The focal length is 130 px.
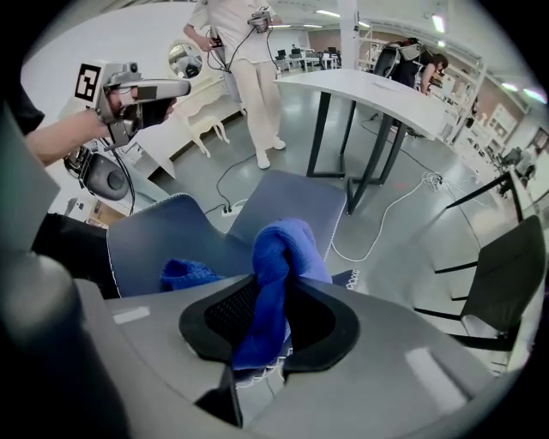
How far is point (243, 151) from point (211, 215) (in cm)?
89.1

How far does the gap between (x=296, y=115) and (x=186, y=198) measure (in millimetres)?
2055

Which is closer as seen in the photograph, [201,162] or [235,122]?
[201,162]

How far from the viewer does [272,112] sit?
0.98 metres

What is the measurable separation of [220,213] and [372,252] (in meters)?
1.26

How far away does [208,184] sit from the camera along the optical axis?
4.477 ft

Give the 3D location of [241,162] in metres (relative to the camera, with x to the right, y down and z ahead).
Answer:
(-0.374, -0.600, 1.407)

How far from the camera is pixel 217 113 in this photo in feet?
5.83

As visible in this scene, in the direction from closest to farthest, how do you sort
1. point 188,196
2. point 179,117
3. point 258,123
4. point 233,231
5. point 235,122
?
point 188,196
point 233,231
point 258,123
point 179,117
point 235,122

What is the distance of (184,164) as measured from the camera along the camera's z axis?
67.42 inches

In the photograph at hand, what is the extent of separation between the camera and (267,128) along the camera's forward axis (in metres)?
1.01

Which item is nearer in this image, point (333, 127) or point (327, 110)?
point (327, 110)

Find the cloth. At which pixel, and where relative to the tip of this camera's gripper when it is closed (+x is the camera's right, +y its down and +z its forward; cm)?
[279, 257], offset (1.1, -1.9, -0.8)

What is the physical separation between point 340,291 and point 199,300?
0.09 m

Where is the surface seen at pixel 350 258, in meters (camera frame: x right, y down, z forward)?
(0.503, 0.290, 0.756)

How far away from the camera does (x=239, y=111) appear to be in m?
2.00

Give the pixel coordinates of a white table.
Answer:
(369, 91)

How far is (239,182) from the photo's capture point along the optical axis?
127.2cm

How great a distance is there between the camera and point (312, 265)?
105 millimetres
